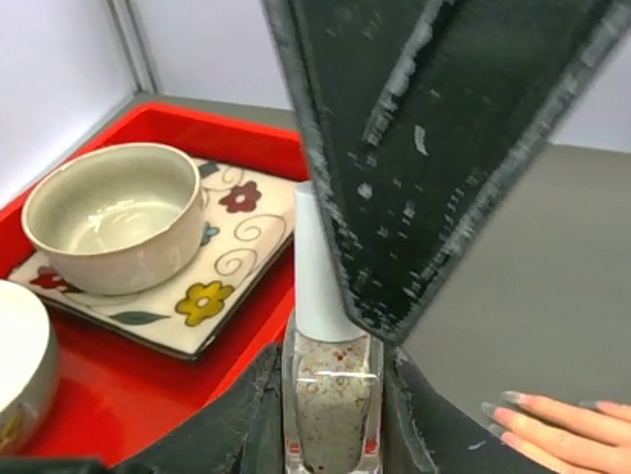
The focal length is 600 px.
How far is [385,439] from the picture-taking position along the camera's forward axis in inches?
4.51

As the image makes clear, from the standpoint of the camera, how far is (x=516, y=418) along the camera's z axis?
390 millimetres

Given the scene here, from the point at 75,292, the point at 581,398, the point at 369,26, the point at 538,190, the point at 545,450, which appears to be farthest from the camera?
the point at 538,190

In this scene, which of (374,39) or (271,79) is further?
(271,79)

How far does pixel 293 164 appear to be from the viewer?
22.16 inches

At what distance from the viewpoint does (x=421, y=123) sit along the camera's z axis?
9.8 centimetres

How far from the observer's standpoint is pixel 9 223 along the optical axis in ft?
1.686

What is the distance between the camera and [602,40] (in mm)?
80

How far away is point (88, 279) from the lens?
1.535ft

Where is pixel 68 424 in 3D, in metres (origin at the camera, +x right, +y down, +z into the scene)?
(-0.183, 0.138, 0.436)

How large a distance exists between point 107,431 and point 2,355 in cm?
9.0

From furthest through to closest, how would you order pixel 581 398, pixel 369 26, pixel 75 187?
pixel 75 187
pixel 581 398
pixel 369 26

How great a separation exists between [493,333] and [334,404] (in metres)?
0.371

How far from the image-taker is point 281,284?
20.12 inches

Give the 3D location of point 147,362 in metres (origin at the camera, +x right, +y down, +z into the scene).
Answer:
(-0.132, 0.099, 0.470)

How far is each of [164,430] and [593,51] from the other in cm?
40.7

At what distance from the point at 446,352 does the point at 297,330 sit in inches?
13.75

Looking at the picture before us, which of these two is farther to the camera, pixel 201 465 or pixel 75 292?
pixel 75 292

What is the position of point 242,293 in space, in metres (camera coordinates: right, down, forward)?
(-0.056, 0.045, 0.467)

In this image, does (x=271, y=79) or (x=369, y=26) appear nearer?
(x=369, y=26)

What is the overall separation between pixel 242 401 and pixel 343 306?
2.5cm

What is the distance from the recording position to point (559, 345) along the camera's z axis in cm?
44.2

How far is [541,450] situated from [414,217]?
1.075 feet
